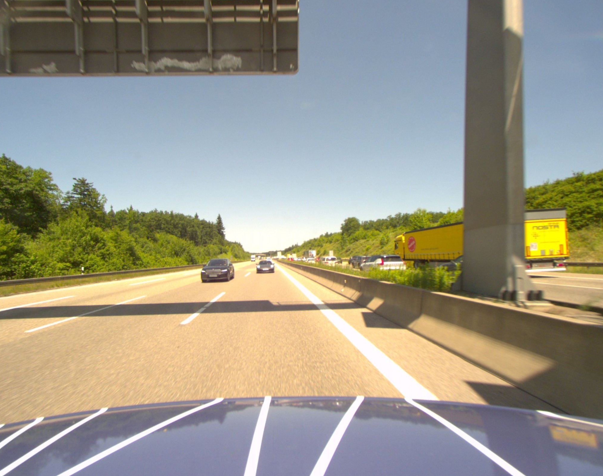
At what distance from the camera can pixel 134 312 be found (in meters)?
8.15

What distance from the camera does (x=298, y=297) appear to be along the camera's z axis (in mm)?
10717

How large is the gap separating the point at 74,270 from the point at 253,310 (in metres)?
24.5

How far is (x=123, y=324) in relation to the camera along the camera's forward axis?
262 inches

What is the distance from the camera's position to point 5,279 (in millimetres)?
15793

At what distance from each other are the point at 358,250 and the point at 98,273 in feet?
219

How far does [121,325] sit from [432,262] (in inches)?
992

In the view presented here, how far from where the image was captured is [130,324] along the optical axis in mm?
6645

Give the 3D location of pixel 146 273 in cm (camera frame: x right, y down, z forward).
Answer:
(-1719, 392, 2797)

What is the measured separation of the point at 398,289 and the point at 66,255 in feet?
92.8

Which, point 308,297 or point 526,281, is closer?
point 526,281

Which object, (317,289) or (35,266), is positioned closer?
(317,289)

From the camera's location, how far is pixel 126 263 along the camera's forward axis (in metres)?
30.7

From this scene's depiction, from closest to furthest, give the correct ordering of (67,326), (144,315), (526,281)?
(526,281) < (67,326) < (144,315)

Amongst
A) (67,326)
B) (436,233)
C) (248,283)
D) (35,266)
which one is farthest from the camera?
(436,233)

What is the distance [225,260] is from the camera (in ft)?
63.5

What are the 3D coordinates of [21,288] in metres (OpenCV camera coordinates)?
(-16.66, 2.96, 14.07)

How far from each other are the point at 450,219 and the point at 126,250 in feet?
164

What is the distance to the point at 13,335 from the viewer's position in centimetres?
560

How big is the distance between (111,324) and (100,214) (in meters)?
82.4

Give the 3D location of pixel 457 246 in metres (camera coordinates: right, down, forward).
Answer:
(11.74, 0.81, 22.63)

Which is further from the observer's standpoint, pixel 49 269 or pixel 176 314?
pixel 49 269

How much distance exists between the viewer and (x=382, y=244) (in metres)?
65.8
